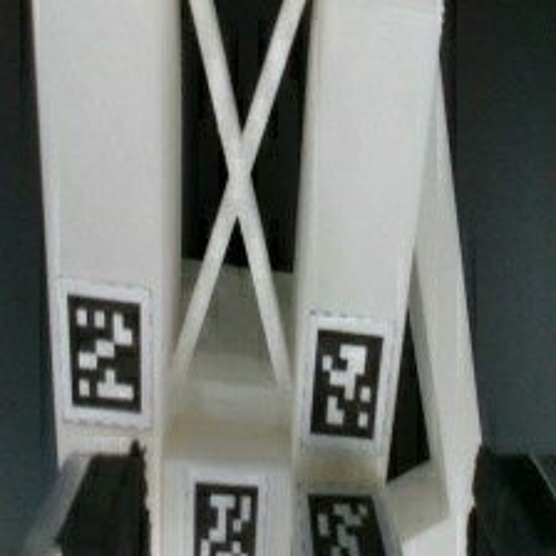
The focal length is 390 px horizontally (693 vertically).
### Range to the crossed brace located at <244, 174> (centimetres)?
11.3 centimetres.

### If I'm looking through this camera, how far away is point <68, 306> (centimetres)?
11.0 centimetres.

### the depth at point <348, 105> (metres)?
0.106 metres.

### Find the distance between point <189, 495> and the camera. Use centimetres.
12.3 centimetres.

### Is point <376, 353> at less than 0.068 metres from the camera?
No.

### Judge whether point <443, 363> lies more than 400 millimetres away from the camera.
No.

